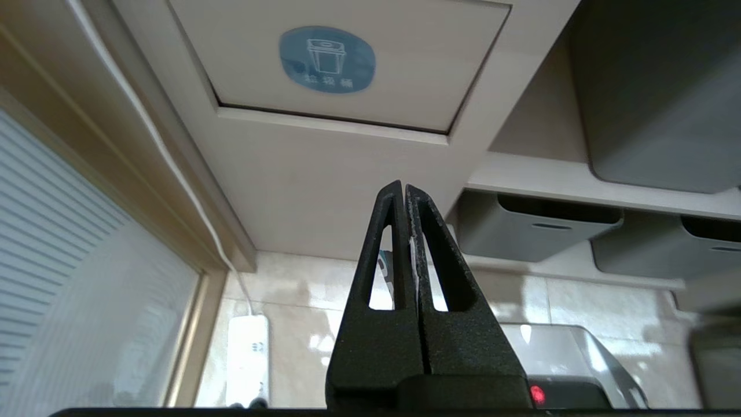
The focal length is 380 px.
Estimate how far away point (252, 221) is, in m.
0.790
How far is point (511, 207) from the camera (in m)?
0.769
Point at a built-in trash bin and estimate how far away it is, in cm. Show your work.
Pixel: (513, 227)
Edge pixels: (459, 221), (593, 236)
Apparent size = sqrt((593 - 459)^2 + (236 - 221)^2) = 135 px
Real size ≈ 28.5 cm
Depth = focal length * real size / apparent size = 380 * 28.5 / 135 = 80.2 cm
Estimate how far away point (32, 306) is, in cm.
39.5
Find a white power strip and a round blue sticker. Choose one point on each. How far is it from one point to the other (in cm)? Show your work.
White power strip: at (248, 342), depth ≈ 83.1 cm
Round blue sticker: at (327, 58), depth ≈ 38.5 cm
Gap in the image plane ≈ 49.9 cm
Depth gap = 83.1 - 38.5 = 44.6 cm
Straight-line distance = sqrt(gap in the image plane^2 + depth gap^2) = sqrt(49.9^2 + 44.6^2) = 66.9 cm
